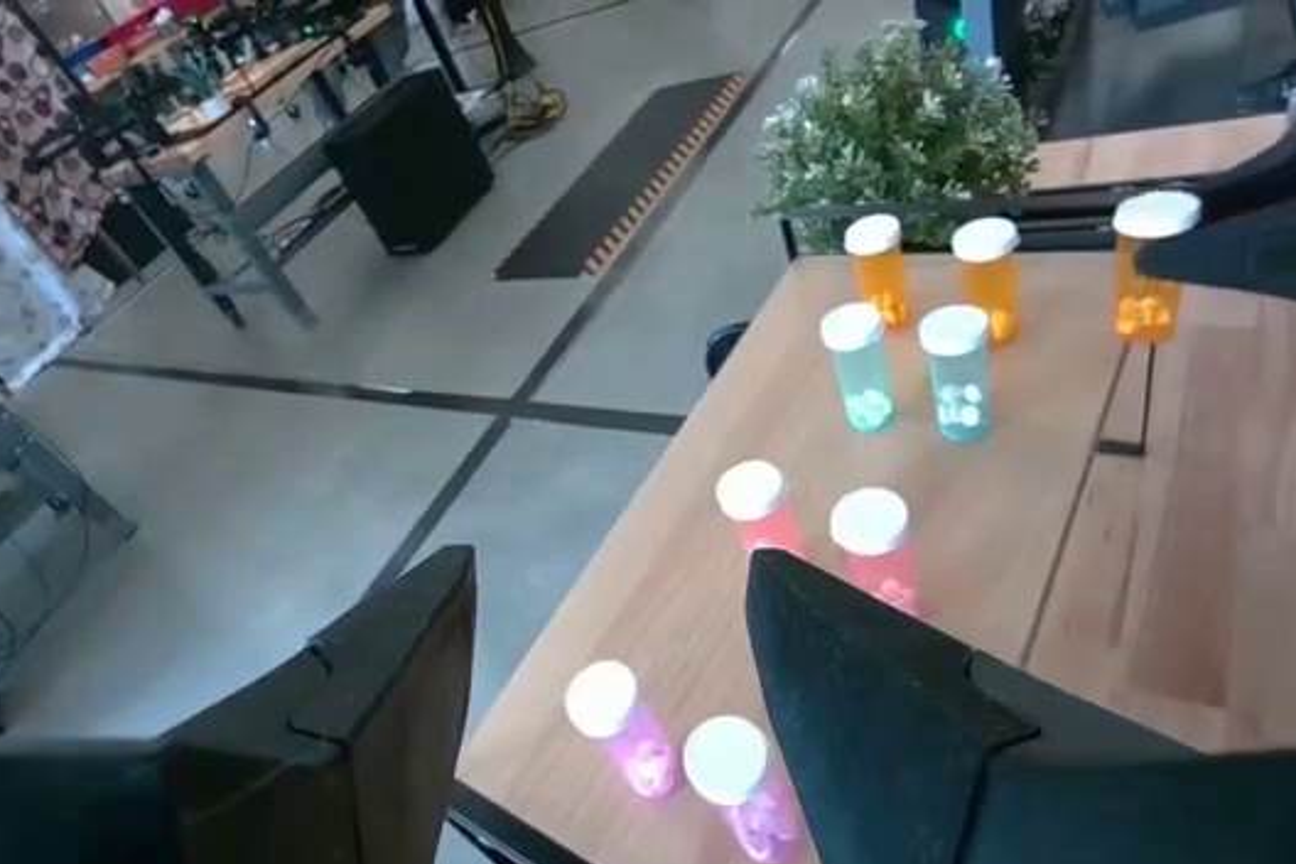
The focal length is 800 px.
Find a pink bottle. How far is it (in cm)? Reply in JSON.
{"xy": [607, 713], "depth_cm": 27.2}
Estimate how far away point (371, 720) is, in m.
0.061
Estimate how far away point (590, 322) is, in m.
2.561
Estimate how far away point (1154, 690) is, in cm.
39.7
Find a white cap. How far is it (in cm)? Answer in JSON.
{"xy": [727, 744], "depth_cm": 24.7}
